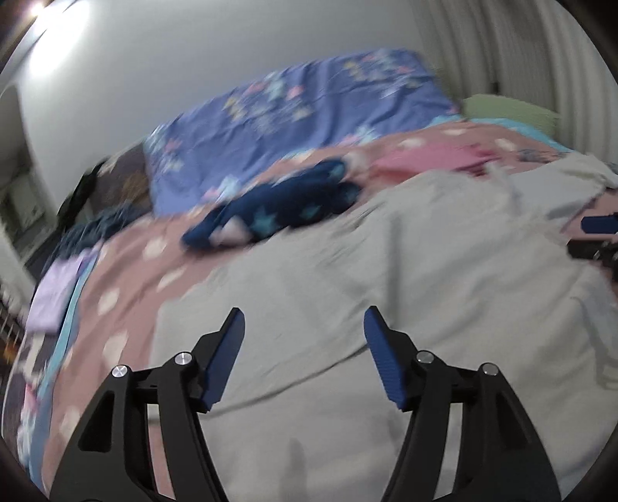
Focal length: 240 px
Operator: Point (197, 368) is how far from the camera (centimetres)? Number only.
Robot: 6.9
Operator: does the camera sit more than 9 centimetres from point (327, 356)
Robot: Yes
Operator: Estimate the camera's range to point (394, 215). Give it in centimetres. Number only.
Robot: 30.0
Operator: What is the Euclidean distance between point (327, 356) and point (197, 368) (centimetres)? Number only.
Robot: 13.5
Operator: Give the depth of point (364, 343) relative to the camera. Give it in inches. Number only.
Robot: 7.2
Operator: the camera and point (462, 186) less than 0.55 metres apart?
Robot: Yes
